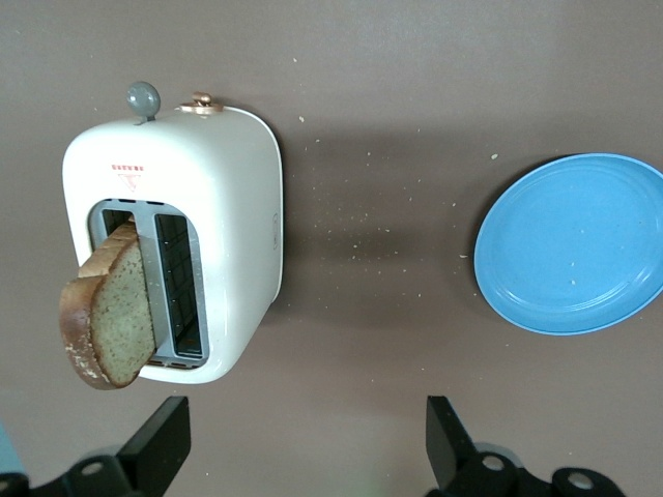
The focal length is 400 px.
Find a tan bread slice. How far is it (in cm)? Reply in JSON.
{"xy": [107, 331], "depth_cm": 27.0}
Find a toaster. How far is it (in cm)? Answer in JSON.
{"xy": [192, 171], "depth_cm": 27.4}
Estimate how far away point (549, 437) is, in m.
0.528
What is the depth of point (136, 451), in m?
0.114
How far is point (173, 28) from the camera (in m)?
0.384
